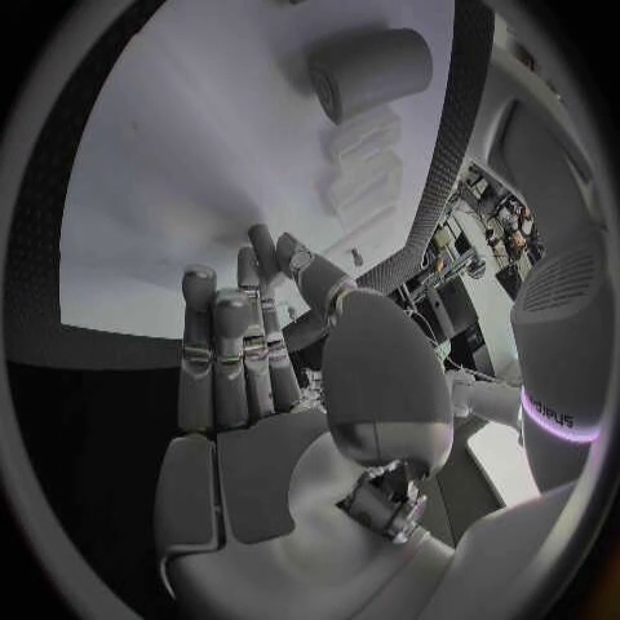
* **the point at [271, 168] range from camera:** 4 in
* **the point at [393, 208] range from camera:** 7 in
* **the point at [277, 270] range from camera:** 4 in
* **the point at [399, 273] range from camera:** 20 in
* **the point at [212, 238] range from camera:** 4 in
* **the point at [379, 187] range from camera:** 6 in
